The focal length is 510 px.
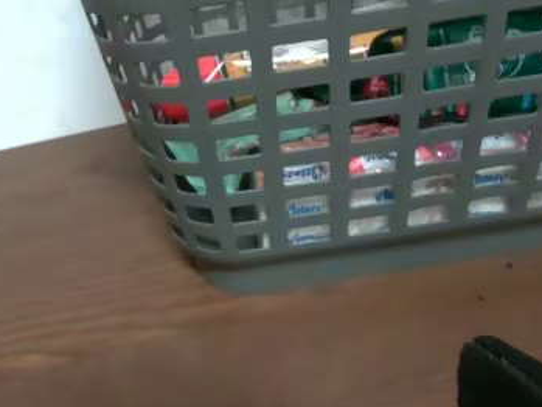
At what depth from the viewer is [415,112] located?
261 millimetres

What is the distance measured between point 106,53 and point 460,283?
0.824 feet

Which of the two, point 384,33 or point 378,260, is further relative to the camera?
point 378,260

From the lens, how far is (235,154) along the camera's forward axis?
26.8cm

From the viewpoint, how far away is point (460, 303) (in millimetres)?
317

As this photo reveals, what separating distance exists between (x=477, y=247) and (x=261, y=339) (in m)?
0.154

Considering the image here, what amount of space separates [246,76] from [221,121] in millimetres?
27

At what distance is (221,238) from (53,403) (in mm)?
134

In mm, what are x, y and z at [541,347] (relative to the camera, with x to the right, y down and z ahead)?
(143, 76, 288)

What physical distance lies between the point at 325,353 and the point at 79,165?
342 millimetres

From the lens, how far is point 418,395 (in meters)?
0.269

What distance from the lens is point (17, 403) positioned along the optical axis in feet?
0.917

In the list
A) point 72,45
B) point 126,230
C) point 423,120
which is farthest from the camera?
point 72,45

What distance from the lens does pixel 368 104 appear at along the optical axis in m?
0.253

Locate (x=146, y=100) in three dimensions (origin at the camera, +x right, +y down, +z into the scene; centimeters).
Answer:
(-6.2, -5.2, 24.6)

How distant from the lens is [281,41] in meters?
0.228

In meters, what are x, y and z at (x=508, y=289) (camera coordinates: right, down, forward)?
(0.143, 0.052, 0.324)

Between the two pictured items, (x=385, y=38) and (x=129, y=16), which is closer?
(x=129, y=16)

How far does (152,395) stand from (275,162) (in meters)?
0.146

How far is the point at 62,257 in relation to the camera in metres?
0.387

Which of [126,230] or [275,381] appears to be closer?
[275,381]

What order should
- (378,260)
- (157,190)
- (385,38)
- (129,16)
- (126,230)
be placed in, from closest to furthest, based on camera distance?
1. (129,16)
2. (385,38)
3. (157,190)
4. (378,260)
5. (126,230)

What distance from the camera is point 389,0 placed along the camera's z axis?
22.9cm
